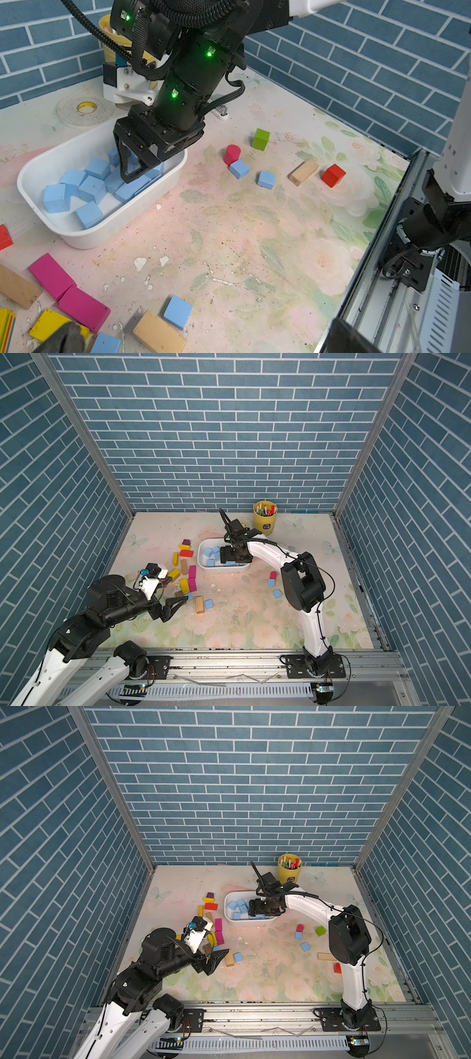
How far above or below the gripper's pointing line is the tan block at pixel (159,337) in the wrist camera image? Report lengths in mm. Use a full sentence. To bring the jaws onto the tan block at pixel (159,337) vertically in the wrist view, the gripper should travel 196 mm down.
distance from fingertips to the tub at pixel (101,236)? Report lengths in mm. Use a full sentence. Distance from the claw tips to the tub at pixel (101,236) is estimated at 299 mm.
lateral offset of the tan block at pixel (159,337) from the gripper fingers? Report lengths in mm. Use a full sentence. The side-to-side move that centers the gripper on the tan block at pixel (159,337) is 50 mm left.
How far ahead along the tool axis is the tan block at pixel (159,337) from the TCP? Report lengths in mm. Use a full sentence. The approach-axis offset between the TCP and the tan block at pixel (159,337) is 122 mm.
